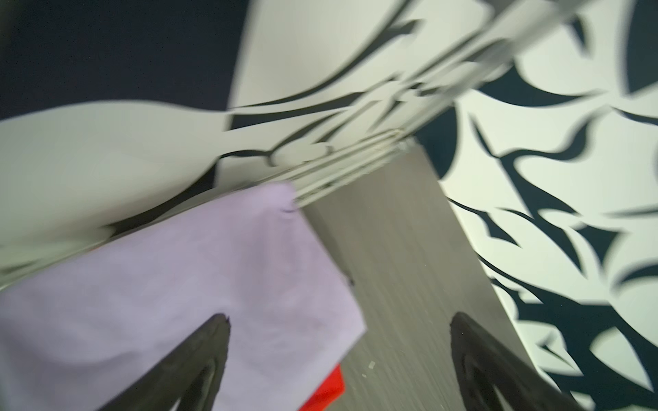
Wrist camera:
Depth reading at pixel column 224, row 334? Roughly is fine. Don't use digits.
nine centimetres
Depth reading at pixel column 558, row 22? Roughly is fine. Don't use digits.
thirty-seven centimetres
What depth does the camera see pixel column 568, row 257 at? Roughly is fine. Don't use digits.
forty-seven centimetres
